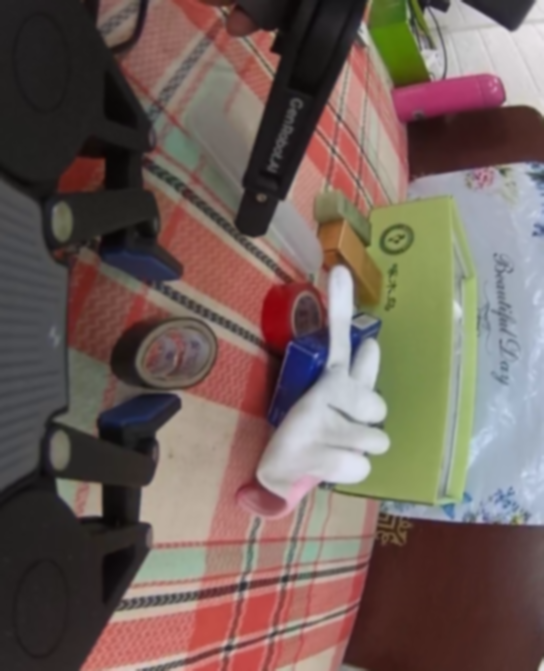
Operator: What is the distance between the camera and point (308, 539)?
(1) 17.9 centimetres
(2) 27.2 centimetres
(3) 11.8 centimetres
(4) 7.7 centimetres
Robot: (2) 27.2 centimetres
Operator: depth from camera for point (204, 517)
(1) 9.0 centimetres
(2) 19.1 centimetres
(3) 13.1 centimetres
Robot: (2) 19.1 centimetres
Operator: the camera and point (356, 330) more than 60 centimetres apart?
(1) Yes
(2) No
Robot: (2) No
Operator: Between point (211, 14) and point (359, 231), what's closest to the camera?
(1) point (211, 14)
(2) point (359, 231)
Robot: (1) point (211, 14)
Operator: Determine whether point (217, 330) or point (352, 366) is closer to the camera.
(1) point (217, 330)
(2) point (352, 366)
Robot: (1) point (217, 330)
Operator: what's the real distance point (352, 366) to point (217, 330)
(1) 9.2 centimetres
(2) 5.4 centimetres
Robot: (1) 9.2 centimetres
